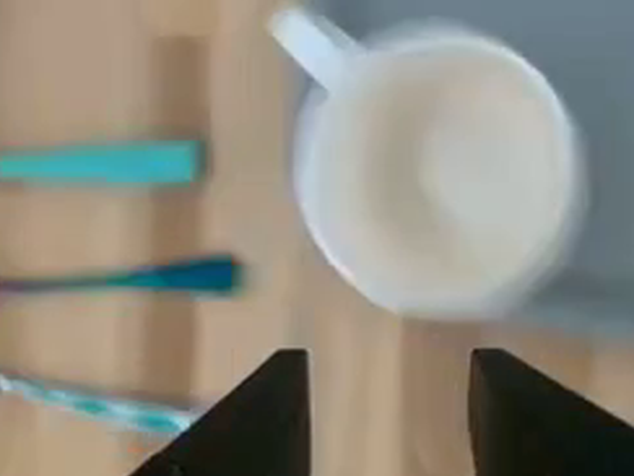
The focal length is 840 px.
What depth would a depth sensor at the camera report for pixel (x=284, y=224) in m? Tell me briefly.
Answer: About 0.38 meters.
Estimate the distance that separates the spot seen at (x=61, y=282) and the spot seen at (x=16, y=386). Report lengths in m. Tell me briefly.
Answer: 0.06 meters
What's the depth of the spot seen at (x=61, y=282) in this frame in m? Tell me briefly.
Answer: The depth is 0.42 meters.
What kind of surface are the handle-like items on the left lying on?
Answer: A light wooden surface
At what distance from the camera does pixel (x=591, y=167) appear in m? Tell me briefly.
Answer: Maybe 0.33 meters.
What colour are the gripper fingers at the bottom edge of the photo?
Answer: The gripper fingers are black.
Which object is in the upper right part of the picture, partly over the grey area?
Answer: It is a white mug with a handle.
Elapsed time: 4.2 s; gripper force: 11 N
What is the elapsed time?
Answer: The elapsed time is 4.2 s.
